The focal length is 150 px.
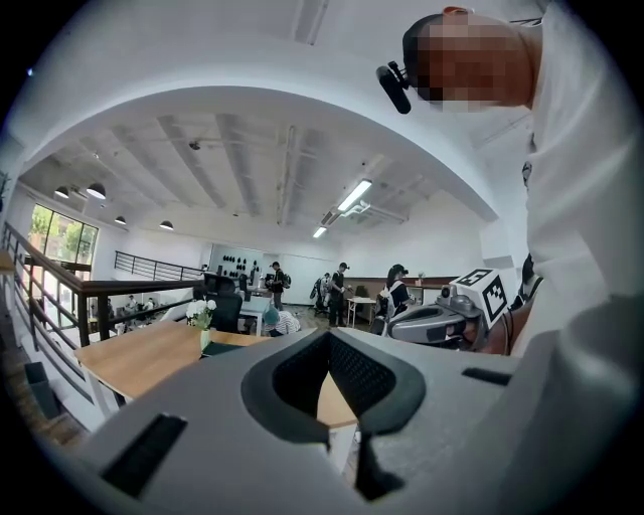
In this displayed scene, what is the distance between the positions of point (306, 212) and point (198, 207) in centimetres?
459.9

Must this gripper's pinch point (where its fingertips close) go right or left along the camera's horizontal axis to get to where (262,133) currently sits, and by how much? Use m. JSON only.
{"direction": "left", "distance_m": 1.116}

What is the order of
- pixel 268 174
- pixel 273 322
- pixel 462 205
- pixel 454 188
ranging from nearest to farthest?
pixel 454 188 < pixel 273 322 < pixel 462 205 < pixel 268 174

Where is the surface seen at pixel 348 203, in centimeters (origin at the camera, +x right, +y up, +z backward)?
(54.1, 111.4, -312.8)

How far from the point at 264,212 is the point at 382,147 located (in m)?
5.560

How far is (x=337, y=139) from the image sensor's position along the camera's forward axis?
217.9 centimetres

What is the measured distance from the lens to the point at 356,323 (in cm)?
420.8

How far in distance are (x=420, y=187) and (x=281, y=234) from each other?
16.323 feet

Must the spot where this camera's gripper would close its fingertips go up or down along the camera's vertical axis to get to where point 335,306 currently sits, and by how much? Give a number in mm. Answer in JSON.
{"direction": "down", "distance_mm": 1335}

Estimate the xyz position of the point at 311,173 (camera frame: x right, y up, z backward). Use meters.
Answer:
(-0.266, 1.853, -3.174)

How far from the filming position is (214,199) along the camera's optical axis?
4628mm

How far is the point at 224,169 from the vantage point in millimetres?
3308

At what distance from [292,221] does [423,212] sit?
4608mm

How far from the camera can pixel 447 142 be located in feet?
3.299

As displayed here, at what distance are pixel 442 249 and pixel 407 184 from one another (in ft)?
4.658

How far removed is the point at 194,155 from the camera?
2.668m

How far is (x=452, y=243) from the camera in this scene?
7.256 ft

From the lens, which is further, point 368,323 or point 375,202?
point 368,323

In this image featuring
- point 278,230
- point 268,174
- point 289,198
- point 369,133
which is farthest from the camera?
point 278,230

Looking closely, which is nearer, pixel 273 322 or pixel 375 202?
pixel 273 322

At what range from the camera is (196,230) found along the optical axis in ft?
16.757

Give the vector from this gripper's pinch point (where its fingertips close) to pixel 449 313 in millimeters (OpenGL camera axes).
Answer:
(175, -31, -67)

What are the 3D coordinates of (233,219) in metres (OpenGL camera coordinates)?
(-3.616, 1.459, -5.571)

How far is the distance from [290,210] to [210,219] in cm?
342.1

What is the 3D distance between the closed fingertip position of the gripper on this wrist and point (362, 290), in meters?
5.096

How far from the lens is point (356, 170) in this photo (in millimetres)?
2836
